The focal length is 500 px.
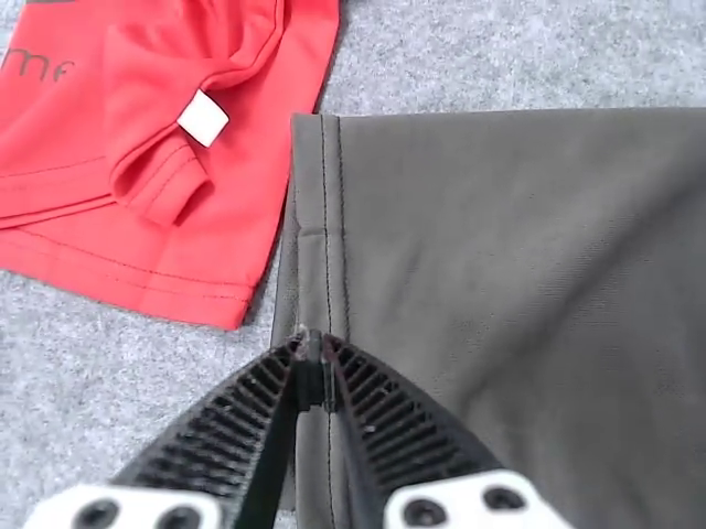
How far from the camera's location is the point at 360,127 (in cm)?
20.1

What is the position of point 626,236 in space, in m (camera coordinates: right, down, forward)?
(0.101, -0.008, 0.179)

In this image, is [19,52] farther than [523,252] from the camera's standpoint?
Yes

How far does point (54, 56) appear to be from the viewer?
22.6 cm

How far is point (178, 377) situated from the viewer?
0.647ft

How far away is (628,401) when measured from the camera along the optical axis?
0.563ft

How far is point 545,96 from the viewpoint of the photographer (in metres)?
0.20

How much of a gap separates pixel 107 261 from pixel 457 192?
0.472ft

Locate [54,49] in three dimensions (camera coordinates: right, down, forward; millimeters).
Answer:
(-129, -95, 226)

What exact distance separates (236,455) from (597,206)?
0.15 metres

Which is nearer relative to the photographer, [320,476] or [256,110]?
[320,476]

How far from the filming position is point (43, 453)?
19.9cm

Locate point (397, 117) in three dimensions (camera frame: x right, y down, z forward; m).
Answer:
(0.022, -0.056, 0.200)

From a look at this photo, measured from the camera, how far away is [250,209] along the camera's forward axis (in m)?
0.20

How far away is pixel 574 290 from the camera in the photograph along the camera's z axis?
0.18 m

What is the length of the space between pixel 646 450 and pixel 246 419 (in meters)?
0.15

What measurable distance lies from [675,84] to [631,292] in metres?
0.08

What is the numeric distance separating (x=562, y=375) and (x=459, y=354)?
0.116 feet

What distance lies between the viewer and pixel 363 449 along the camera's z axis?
0.287 ft

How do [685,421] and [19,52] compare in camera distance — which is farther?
[19,52]

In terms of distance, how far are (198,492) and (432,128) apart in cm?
15.8
